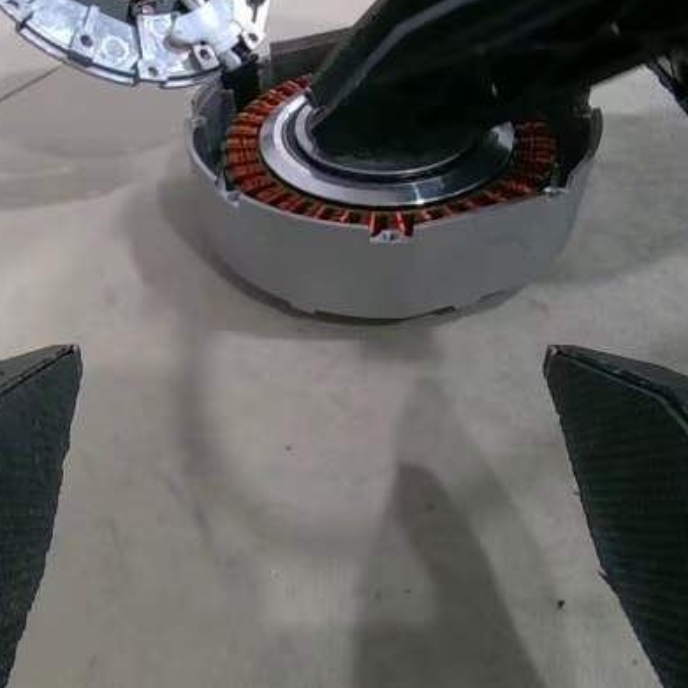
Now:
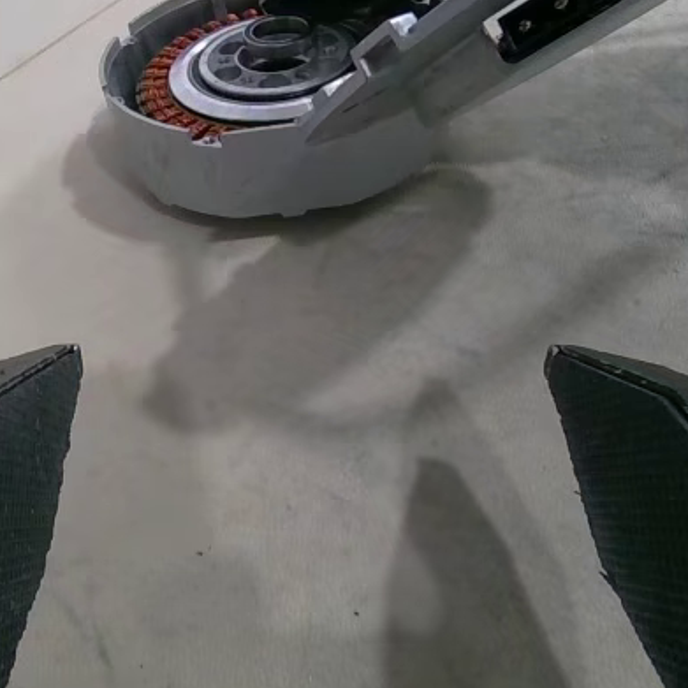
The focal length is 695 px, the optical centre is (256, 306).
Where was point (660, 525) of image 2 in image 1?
on the gripper
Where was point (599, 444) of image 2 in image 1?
on the gripper
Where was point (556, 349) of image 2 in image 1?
on the gripper
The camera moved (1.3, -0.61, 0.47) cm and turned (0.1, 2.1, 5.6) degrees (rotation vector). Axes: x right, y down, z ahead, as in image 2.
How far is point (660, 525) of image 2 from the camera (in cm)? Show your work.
Match in image 1: it moves with the camera, so can't triangulate
Depth by eye ≈ 7.5 cm
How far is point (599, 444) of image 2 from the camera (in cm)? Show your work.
Match in image 1: it moves with the camera, so can't triangulate
Depth by eye ≈ 9.0 cm
